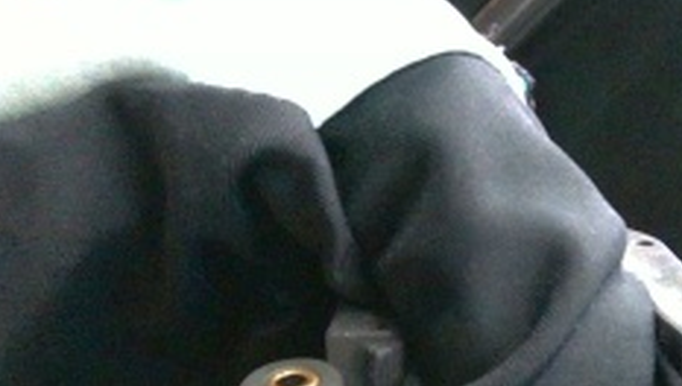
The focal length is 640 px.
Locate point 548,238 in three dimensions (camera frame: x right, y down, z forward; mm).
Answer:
(26, 6, 76)

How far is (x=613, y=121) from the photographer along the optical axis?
1.34 meters

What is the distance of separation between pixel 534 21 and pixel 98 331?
5.067ft

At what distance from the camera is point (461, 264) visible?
0.253ft

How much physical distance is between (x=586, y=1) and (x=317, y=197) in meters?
1.56

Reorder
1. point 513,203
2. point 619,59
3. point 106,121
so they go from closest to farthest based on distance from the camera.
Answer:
point 513,203 < point 106,121 < point 619,59

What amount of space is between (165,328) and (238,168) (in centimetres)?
2.9

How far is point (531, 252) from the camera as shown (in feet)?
0.25

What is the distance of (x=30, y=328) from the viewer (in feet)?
0.33

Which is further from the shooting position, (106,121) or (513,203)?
(106,121)

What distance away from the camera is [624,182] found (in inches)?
50.65

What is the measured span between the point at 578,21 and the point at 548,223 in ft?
5.05

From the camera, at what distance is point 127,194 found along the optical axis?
101mm

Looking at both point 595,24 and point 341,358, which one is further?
point 595,24

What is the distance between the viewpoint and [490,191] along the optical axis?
0.08m

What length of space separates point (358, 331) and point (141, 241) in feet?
0.12

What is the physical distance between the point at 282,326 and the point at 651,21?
4.825 ft

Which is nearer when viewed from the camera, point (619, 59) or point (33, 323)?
point (33, 323)

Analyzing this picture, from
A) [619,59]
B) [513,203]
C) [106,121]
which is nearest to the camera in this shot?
[513,203]

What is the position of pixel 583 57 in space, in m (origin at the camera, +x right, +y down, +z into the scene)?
(0.565, -0.319, 1.426)

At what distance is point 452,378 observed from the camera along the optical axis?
0.248ft

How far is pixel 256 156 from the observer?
0.09 meters

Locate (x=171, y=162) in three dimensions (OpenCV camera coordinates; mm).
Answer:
(-23, -4, 95)
